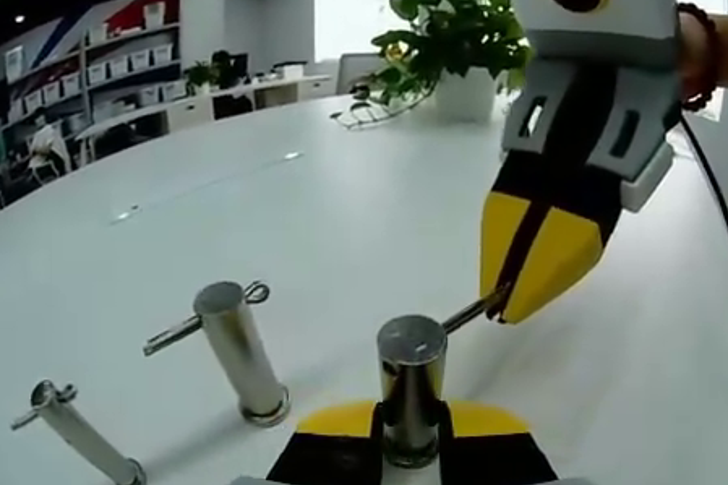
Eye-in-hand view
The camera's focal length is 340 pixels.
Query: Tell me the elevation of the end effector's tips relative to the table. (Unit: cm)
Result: approx. 2.3 cm
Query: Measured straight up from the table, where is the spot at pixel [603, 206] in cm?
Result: approx. 9.1 cm
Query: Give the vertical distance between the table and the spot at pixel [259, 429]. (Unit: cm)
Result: approx. 0.0 cm
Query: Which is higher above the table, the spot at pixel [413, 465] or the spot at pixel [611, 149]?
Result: the spot at pixel [611, 149]
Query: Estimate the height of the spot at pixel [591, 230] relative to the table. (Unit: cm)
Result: approx. 8.4 cm
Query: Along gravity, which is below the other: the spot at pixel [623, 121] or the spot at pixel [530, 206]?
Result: the spot at pixel [530, 206]
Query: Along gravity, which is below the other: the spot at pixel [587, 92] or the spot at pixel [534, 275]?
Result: the spot at pixel [534, 275]
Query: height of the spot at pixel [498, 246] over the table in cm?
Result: approx. 6.7 cm
